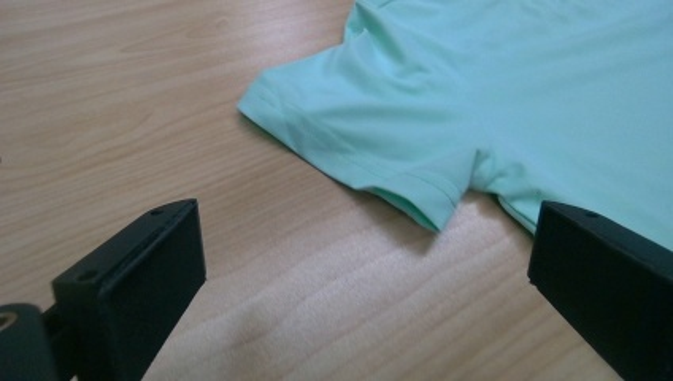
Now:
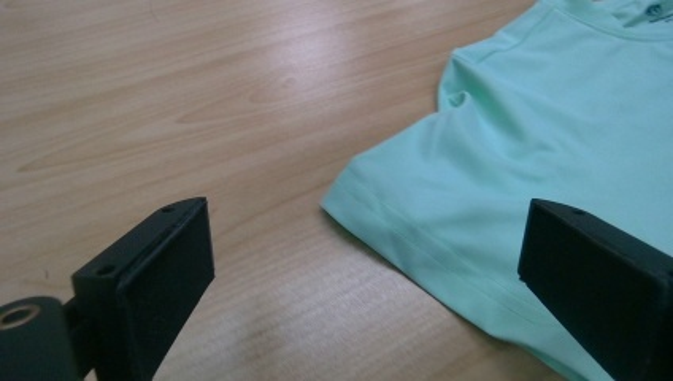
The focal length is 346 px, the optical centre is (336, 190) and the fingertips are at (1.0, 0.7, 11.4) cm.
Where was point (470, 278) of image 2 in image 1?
[348, 155]
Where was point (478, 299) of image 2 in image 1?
[351, 169]
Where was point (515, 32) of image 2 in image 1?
out of view
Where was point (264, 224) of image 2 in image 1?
[189, 123]
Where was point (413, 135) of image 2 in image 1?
[318, 59]
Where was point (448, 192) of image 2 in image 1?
[338, 96]
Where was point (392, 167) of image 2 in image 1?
[296, 78]
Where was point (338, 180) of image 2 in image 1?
[250, 87]
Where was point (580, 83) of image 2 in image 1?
[460, 25]
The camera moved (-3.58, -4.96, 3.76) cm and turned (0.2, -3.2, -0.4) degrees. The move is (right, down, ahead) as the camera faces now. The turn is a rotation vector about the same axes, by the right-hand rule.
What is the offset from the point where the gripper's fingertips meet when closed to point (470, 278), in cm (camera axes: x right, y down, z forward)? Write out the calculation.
Same point in image 1: (348, 155)
Lens distortion: small
Without the rotation = (348, 155) rotated by (-0.2, 3.2, 0.4) degrees = (368, 156)
Parallax in y = 156 - 278 = -122 px
Pixels from centre = 156 - 190 = -34 px
Depth = (focal length * move down - pixels from centre * move ahead) / parallax = (346 * (-4.96) - (-34) * 3.76) / (-122) = (-1716.16 - (-127.84)) / (-122) = -1588.32 / (-122) = 13.0 cm
Right of the camera = (x - centre x) * depth / focal length = (470 - 336) * 13.0 / 346 = 5.0 cm
Down from the camera = (y - centre y) * depth / focal length = (278 - 190) * 13.0 / 346 = 3.3 cm
From the fingertips = (right, down, depth) - fingertips = (5.0, 3.3, 13.0) - (1.0, 0.7, 11.4) = (4.0, 2.6, 1.6) cm
Would closing now pinch that exact spot? no
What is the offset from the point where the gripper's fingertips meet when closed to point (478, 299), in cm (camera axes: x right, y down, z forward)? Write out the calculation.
Same point in image 1: (351, 169)
Lens distortion: small
Without the rotation = (351, 169) rotated by (-0.2, 3.2, 0.4) degrees = (371, 170)
Parallax in y = 170 - 299 = -129 px
Pixels from centre = 170 - 190 = -20 px
Depth = (focal length * move down - pixels from centre * move ahead) / parallax = (346 * (-4.96) - (-20) * 3.76) / (-129) = (-1716.16 - (-75.2)) / (-129) = -1640.96 / (-129) = 12.7 cm
Right of the camera = (x - centre x) * depth / focal length = (478 - 336) * 12.7 / 346 = 5.2 cm
Down from the camera = (y - centre y) * depth / focal length = (299 - 190) * 12.7 / 346 = 4.0 cm
From the fingertips = (right, down, depth) - fingertips = (5.2, 4.0, 12.7) - (1.0, 0.7, 11.4) = (4.2, 3.3, 1.3) cm
Would closing now pinch that exact spot? no
